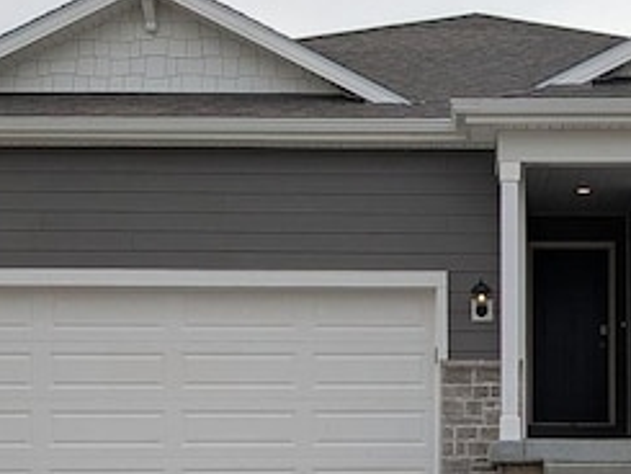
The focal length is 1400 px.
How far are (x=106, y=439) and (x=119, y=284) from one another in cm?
125

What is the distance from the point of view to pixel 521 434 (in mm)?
10517

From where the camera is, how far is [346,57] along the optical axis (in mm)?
13952

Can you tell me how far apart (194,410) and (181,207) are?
5.40 feet

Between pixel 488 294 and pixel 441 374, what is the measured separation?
742 millimetres

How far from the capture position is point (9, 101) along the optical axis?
12219mm

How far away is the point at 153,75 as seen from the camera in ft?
40.6

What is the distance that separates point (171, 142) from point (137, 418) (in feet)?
7.33

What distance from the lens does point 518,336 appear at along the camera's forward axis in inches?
424

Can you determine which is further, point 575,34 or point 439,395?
point 575,34

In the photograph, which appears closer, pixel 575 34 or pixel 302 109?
pixel 302 109

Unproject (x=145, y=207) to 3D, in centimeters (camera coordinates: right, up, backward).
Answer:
(-136, 24, -1159)

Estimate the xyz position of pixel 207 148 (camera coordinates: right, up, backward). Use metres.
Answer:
(-0.86, 0.71, -11.53)

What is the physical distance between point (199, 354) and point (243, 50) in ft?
8.93

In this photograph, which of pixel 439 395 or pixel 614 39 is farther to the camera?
pixel 614 39

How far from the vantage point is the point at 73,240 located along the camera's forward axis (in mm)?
11608

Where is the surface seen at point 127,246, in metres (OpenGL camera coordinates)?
(-1.50, -0.08, -11.56)

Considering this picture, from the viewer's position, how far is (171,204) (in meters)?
11.6

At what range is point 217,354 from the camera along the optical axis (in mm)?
11500

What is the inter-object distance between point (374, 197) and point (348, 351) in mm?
1271

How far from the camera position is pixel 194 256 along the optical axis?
11501 millimetres
